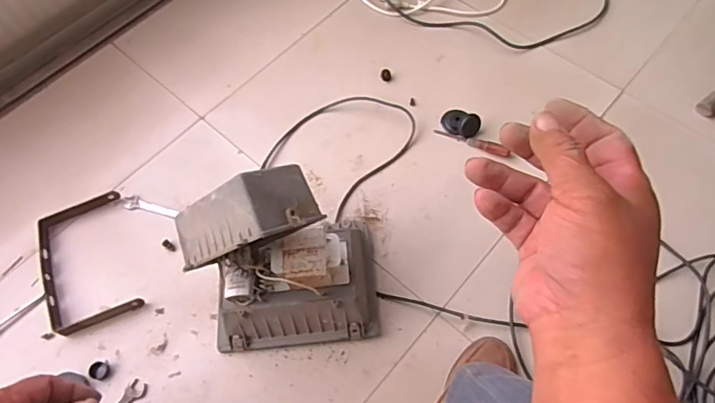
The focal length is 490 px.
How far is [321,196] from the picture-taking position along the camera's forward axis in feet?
2.89

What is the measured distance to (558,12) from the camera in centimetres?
103.9

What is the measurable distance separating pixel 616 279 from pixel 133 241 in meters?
0.81

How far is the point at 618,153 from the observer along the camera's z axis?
27.9cm

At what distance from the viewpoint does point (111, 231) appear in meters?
0.86

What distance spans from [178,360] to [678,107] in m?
1.00

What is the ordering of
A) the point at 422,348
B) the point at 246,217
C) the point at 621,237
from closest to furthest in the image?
the point at 621,237
the point at 246,217
the point at 422,348

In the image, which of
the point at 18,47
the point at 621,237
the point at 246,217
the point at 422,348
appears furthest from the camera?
the point at 18,47

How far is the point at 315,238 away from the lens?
69.0 centimetres

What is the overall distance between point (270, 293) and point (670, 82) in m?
0.86

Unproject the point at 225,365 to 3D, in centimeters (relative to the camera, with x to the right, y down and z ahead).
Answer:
(-20.6, 25.5, 76.3)

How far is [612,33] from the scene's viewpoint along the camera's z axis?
3.310 feet

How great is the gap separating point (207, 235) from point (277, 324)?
0.671 ft

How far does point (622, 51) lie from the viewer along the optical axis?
989 millimetres

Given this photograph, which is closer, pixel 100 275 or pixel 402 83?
pixel 100 275

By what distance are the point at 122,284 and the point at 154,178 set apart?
20.4 centimetres

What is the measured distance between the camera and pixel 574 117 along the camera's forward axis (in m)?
0.30

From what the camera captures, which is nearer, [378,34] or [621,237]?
[621,237]

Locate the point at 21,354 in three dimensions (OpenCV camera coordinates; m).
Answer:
(-0.532, 0.242, 0.776)

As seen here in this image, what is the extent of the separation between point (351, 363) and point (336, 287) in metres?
0.13

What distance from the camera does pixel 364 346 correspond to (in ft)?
2.52

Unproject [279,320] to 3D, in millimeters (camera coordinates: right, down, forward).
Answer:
(-119, 181, 743)

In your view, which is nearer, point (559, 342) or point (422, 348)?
point (559, 342)
